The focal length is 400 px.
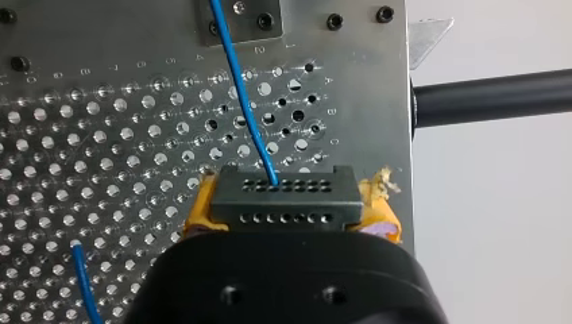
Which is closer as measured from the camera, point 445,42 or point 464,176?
point 445,42

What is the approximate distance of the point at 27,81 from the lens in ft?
0.92

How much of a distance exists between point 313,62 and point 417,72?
3.25 inches

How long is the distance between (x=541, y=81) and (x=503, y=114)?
33 millimetres

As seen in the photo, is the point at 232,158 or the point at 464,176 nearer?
the point at 232,158

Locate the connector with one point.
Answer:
(283,196)

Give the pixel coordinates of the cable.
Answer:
[246, 107]

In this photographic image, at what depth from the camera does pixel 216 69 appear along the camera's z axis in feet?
0.88

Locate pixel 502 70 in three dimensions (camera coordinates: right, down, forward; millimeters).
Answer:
(157, -69, 292)

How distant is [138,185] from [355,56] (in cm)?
17.8

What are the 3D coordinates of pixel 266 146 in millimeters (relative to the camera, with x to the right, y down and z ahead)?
(-13, -14, 279)

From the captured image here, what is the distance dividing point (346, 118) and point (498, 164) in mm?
129

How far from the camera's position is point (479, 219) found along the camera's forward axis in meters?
0.32

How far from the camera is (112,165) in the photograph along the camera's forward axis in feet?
0.96

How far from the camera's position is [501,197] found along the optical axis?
1.025 feet

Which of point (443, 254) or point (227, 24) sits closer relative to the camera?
point (227, 24)

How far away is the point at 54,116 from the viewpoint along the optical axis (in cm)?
28.7

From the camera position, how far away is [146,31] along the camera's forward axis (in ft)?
0.87

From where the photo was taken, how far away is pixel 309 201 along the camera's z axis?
11.2 centimetres
